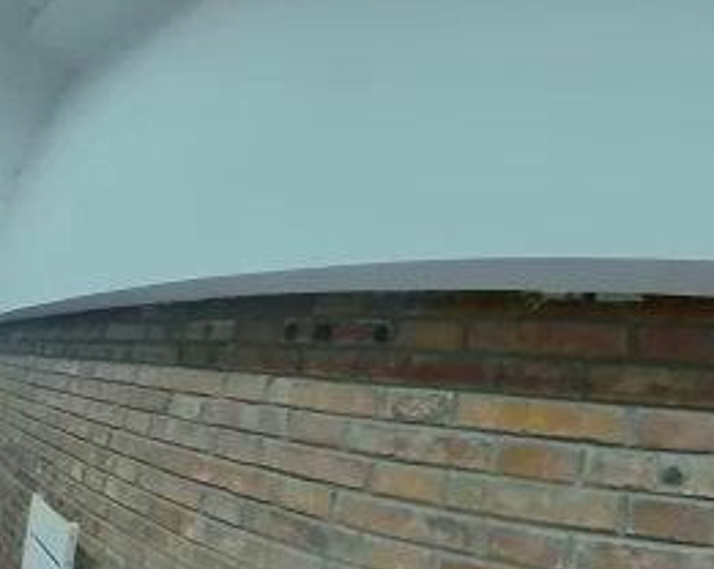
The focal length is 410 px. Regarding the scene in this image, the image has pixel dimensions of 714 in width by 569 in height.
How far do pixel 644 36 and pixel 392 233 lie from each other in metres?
0.470

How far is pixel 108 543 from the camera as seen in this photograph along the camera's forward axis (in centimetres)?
83.0

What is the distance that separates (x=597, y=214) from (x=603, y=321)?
6.33 inches

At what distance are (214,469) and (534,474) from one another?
1.956 ft

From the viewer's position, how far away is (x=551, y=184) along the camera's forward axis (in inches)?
18.19

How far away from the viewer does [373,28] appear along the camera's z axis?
805 mm

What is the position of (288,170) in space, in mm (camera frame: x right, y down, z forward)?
(-118, -196, 726)

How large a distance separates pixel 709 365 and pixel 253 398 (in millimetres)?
743

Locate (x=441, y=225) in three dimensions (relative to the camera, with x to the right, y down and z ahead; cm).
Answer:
(10.4, -7.6, 51.5)

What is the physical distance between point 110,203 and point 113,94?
867 mm

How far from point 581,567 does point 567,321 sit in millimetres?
329

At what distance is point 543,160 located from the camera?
0.482 metres

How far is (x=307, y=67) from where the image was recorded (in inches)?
33.71

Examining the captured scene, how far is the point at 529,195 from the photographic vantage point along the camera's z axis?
0.471 meters

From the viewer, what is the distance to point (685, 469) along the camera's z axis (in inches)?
14.15

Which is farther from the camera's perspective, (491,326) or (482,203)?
(491,326)

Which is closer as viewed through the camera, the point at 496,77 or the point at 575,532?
the point at 575,532

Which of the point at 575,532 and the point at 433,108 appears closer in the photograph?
the point at 575,532

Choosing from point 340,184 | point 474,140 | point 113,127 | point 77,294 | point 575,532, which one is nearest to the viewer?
point 575,532

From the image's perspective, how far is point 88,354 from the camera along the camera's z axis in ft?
3.919

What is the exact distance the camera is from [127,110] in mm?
1428

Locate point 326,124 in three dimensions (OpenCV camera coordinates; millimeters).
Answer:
(-55, -279, 727)

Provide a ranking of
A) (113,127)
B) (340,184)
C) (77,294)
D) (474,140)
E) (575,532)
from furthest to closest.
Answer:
(113,127) → (77,294) → (340,184) → (474,140) → (575,532)
